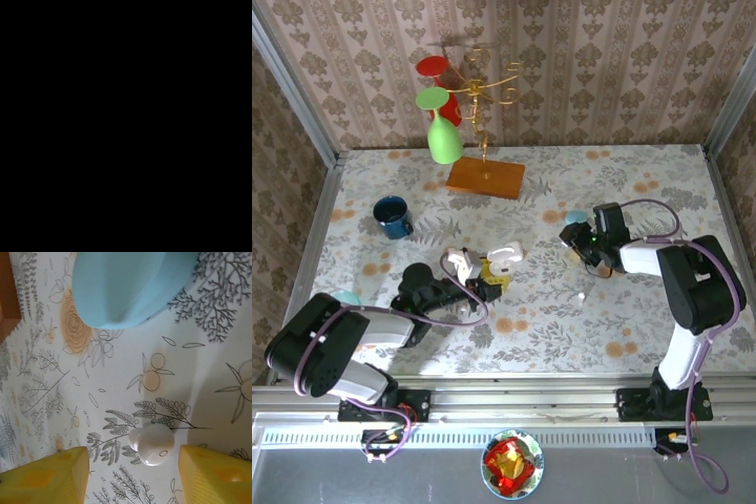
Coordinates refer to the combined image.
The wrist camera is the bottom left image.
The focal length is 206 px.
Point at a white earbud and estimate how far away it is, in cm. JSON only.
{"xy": [152, 444], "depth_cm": 9.2}
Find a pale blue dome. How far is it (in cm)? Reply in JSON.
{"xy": [125, 283], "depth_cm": 7.4}
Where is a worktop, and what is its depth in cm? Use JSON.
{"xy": [214, 357], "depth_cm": 8.0}
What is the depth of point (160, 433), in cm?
9.4
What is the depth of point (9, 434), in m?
0.34
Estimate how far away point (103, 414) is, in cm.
13.8
